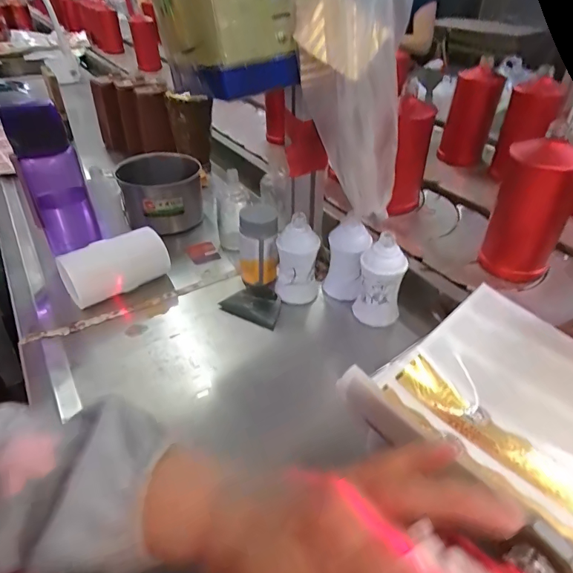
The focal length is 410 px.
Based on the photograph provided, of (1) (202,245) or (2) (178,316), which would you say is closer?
(2) (178,316)

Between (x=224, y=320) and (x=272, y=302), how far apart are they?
0.221ft

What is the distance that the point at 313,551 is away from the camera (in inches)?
7.49

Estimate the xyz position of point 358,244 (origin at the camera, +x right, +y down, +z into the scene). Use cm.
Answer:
(9.3, -5.4, 53.4)

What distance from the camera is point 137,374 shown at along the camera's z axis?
468 mm

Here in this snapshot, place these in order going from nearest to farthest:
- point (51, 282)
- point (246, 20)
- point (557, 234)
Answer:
point (246, 20) < point (557, 234) < point (51, 282)

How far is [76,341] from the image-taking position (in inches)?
19.98

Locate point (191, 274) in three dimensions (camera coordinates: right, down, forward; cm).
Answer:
(-14.1, -1.7, 61.0)

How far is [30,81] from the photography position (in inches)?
60.42

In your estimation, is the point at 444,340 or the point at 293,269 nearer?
the point at 444,340

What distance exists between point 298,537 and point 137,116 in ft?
2.890

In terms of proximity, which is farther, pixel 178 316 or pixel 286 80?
pixel 178 316

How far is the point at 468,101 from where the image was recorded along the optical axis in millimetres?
791

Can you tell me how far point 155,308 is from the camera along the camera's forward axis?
22.16 inches

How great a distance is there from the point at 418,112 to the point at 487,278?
26.6 cm

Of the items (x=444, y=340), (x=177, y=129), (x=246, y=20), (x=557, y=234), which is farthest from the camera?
(x=177, y=129)

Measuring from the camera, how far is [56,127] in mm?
575

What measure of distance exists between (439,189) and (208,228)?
1.393 feet

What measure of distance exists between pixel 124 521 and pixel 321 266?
1.483 ft

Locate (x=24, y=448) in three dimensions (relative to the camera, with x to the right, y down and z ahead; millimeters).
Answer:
(-158, 98, 250)

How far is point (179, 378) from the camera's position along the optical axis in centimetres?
46.5

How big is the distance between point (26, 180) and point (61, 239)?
8.6cm

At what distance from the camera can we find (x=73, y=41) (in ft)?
6.031
